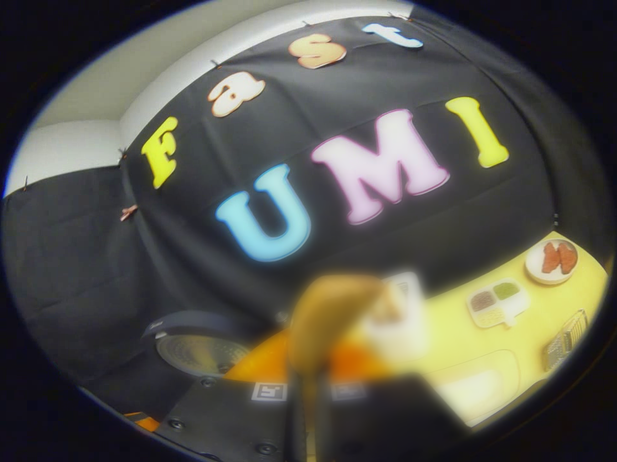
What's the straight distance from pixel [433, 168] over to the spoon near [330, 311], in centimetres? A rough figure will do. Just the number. 66
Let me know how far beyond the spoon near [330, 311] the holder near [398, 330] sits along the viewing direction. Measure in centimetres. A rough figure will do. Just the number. 25
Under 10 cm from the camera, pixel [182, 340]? No.
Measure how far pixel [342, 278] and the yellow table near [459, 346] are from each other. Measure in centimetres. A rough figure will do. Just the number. 50
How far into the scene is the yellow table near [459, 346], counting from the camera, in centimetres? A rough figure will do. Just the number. 31
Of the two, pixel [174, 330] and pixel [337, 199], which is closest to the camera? pixel [174, 330]
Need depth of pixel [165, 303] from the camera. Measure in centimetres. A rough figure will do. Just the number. 76
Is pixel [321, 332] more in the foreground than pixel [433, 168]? Yes.
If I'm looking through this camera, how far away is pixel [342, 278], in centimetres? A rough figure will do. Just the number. 9
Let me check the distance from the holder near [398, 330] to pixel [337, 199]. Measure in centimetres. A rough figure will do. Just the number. 46
